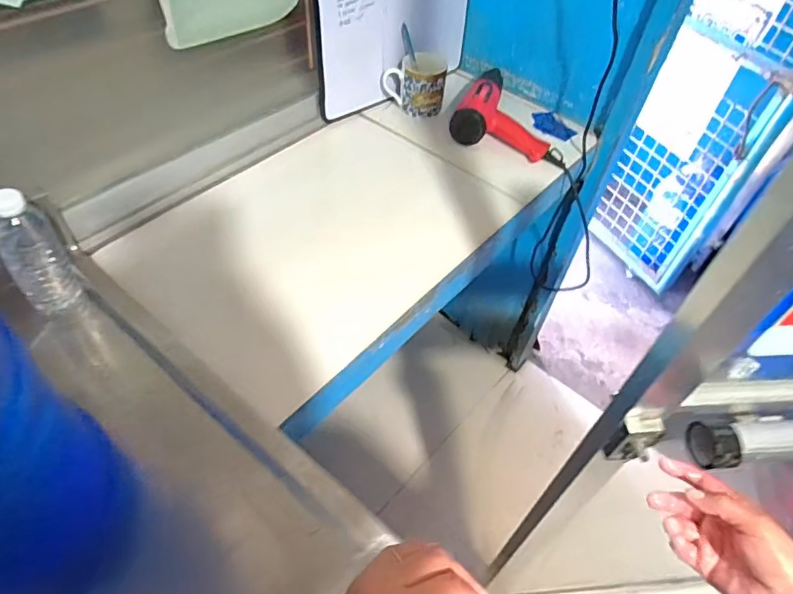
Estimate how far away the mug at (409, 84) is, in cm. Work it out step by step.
Opposite edges: (379, 81), (446, 81)
Physical size ≈ 13.6 cm
Size in pixels = 446 - 379 = 67 px
Focal length ≈ 520 px
Depth = focal length · physical size / size in pixels = 520 · 13.6 / 67 = 105.6 cm
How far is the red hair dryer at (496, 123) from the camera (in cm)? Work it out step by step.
Opposite edges: (487, 69), (561, 168)
Physical size ≈ 24.2 cm
Size in pixels = √((561 - 487)² + (168 - 69)²) = 124 px
Depth = focal length · physical size / size in pixels = 520 · 24.2 / 124 = 101.5 cm
